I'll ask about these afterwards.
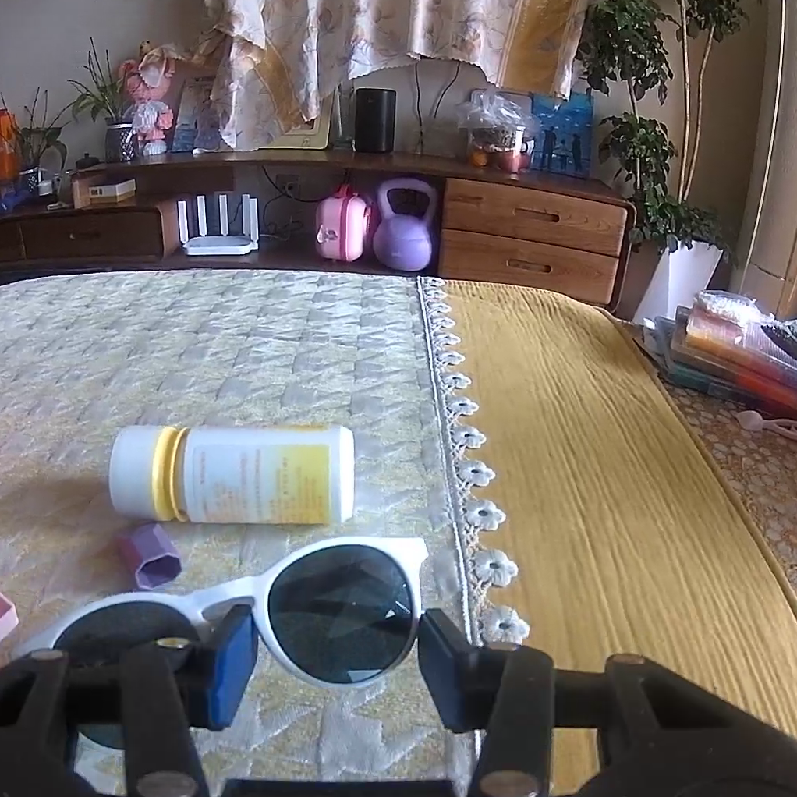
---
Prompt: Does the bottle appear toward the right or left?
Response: Left

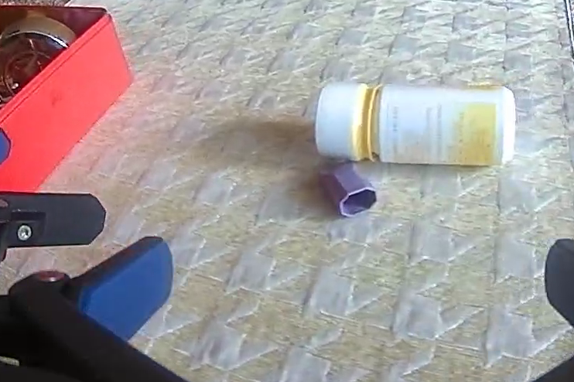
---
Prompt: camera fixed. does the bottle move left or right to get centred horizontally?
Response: Left

